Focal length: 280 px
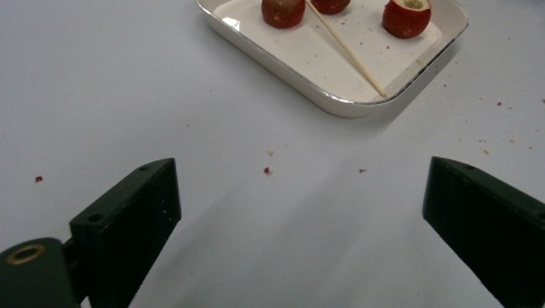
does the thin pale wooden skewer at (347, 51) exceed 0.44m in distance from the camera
no
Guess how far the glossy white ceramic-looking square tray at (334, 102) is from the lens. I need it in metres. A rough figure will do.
0.14
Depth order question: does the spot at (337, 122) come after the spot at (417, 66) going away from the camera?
no
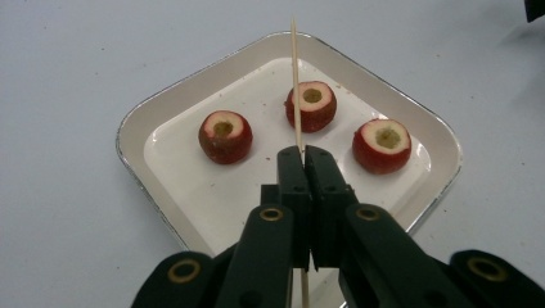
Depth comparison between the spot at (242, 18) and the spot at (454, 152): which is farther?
spot at (242, 18)
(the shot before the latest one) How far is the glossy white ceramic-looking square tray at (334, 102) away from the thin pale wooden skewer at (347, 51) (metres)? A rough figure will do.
0.06
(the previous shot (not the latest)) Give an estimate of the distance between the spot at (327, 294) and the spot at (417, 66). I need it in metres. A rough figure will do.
0.15
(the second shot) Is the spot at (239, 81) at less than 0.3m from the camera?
yes
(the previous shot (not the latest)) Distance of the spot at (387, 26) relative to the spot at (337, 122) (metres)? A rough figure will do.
0.10
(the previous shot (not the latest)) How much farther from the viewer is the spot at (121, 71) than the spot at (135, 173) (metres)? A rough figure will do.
0.08
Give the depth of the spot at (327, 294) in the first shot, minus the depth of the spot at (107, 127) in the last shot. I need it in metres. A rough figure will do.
-0.07
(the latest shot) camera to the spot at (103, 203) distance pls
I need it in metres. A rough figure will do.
0.15
